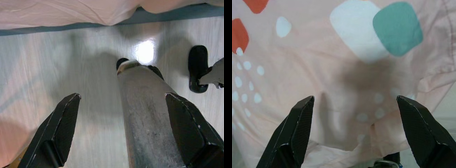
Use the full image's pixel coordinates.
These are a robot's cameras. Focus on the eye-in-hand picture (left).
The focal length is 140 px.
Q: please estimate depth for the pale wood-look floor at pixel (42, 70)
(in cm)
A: The depth is 65.0 centimeters.
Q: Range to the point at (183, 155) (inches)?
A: 3.3 inches from the camera.
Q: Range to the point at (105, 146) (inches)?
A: I'd estimate 28.3 inches.
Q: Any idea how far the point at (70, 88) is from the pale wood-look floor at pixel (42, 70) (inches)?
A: The distance is about 6.0 inches.
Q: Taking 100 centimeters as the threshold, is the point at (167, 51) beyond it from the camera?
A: No
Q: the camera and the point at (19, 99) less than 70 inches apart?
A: Yes
